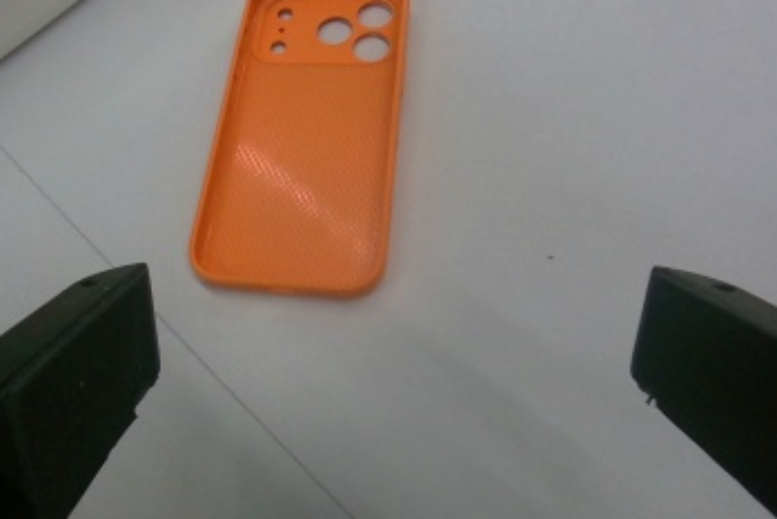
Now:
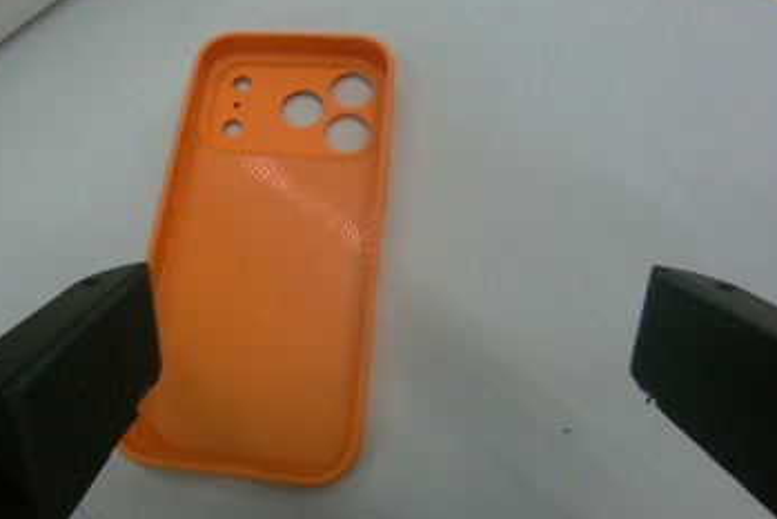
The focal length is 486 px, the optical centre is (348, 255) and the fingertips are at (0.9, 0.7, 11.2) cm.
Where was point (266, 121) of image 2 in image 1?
[305, 41]
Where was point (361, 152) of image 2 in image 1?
[382, 60]
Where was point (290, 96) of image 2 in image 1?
[325, 22]
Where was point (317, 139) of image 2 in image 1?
[346, 52]
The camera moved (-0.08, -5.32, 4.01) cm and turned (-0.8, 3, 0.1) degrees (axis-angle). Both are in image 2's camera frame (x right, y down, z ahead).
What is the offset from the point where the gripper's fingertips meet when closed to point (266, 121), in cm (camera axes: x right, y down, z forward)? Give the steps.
Match in image 1: (305, 41)
Lens distortion: small
Without the rotation = (305, 41) rotated by (0.8, -3, -0.1) degrees = (278, 32)
Parallax in y = 32 - 121 = -89 px
Pixels from centre = 32 - 255 = -223 px
Depth = (focal length × move down - pixels from centre × move ahead) / parallax = (486 × (-5.32) - (-223) × 4.01) / (-89) = (-2585.52 - (-894.23)) / (-89) = -1691.29 / (-89) = 19.0 cm
Right of the camera = (x - centre x) × depth / focal length = (266 - 348) × 19.0 / 486 = -3.2 cm
Down from the camera = (y - centre y) × depth / focal length = (121 - 255) × 19.0 / 486 = -5.2 cm
From the fingertips = (right, down, depth) - fingertips = (-3.2, -5.2, 19.0) - (0.9, 0.7, 11.2) = (-4.1, -5.9, 7.8) cm
Between the fingers? no
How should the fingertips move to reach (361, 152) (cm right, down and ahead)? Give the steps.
Match in image 1: (382, 60)
Lens distortion: small
Without the rotation = (382, 60) rotated by (0.8, -3, -0.1) degrees = (356, 52)
Parallax in y = 52 - 152 = -100 px
Pixels from centre = 52 - 255 = -203 px
Depth = (focal length × move down - pixels from centre × move ahead) / parallax = (486 × (-5.32) - (-203) × 4.01) / (-100) = (-2585.52 - (-814.03)) / (-100) = -1771.49 / (-100) = 17.7 cm
Right of the camera = (x - centre x) × depth / focal length = (361 - 348) × 17.7 / 486 = 0.5 cm
Down from the camera = (y - centre y) × depth / focal length = (152 - 255) × 17.7 / 486 = -3.8 cm
From the fingertips = (right, down, depth) - fingertips = (0.5, -3.8, 17.7) - (0.9, 0.7, 11.2) = (-0.4, -4.5, 6.5) cm
Between the fingers? no
